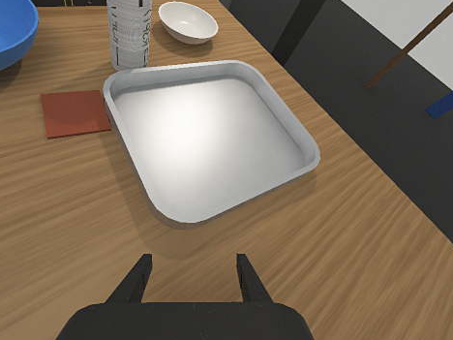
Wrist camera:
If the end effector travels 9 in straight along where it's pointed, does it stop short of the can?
No
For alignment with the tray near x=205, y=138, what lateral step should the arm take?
Right by 0.3 in
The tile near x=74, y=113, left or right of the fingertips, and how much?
Left by 6.2 in
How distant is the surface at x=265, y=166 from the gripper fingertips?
Approximately 7.8 in
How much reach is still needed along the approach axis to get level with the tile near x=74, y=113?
Approximately 5.6 in
